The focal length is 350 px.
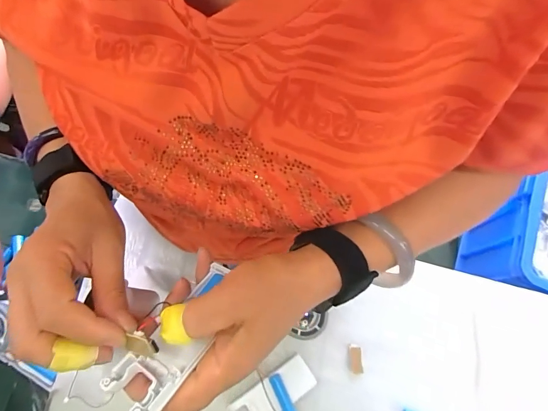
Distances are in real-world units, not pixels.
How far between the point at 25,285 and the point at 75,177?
0.297 feet

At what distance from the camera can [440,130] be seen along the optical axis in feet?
0.651

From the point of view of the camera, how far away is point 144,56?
0.585 feet

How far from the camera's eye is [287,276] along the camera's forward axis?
0.224m

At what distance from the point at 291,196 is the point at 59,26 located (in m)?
0.165

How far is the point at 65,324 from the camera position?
0.188m

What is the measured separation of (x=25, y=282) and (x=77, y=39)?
0.143 meters

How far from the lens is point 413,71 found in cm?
15.8

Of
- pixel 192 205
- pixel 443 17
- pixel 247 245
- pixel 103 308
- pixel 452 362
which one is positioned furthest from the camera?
pixel 452 362

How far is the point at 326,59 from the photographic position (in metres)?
0.163

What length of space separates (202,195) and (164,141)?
0.053m

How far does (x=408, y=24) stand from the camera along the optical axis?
0.462 ft

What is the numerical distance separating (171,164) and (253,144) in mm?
64

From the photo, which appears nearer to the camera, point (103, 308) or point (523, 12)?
point (523, 12)

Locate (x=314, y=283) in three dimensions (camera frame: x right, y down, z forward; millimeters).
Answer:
(24, 49, 234)

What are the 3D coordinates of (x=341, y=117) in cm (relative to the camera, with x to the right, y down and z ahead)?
(3.3, -4.5, 17.9)

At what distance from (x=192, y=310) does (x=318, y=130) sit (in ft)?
0.405

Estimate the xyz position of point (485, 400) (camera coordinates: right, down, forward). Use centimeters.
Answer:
(23.8, 22.0, 45.7)

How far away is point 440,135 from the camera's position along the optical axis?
0.201 metres

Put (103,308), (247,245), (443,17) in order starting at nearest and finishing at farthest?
1. (443,17)
2. (103,308)
3. (247,245)

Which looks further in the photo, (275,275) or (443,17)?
(275,275)

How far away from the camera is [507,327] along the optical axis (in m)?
0.488

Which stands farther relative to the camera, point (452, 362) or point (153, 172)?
point (452, 362)
